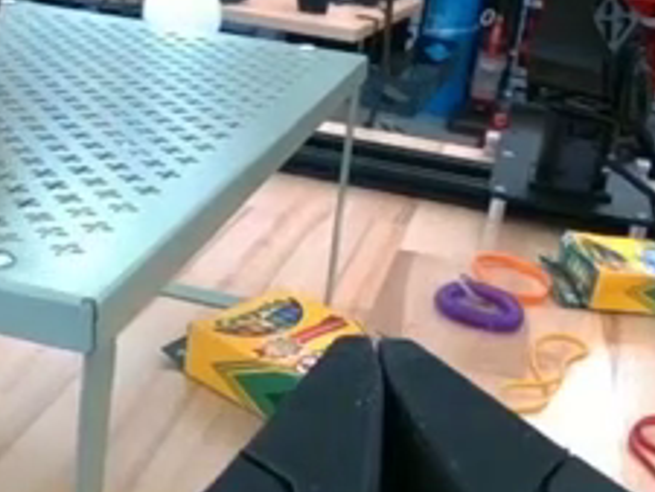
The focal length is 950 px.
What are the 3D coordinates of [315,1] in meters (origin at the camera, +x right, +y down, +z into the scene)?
(-0.027, -0.530, 2.034)

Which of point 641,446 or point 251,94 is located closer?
point 251,94

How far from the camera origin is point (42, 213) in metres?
0.237

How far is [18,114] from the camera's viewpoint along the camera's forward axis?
0.315 meters

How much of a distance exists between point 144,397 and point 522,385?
0.196 m

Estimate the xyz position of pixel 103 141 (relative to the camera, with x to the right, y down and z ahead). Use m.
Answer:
(-0.072, -0.034, 0.299)

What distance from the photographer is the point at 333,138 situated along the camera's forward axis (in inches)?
32.51

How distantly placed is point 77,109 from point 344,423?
27.3 centimetres

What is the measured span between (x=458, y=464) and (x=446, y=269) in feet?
1.832

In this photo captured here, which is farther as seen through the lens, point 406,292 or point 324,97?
point 406,292

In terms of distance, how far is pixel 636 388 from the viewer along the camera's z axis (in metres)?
0.513

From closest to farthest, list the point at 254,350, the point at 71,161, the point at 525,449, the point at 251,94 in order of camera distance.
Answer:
the point at 525,449 < the point at 71,161 < the point at 251,94 < the point at 254,350

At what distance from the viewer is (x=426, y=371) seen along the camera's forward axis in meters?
0.095

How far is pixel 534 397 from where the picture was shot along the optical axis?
489 millimetres

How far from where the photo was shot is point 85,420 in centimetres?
20.8

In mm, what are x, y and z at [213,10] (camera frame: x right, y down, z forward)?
(-84, -175, 692)

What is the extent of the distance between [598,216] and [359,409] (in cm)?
67.2

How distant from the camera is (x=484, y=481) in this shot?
0.072m

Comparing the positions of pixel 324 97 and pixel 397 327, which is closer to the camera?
pixel 324 97

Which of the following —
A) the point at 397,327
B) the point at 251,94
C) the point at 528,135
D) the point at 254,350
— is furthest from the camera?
the point at 528,135

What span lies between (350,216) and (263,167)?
39.1cm

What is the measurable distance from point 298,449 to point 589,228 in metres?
0.687

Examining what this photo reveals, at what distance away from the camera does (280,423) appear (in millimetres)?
83
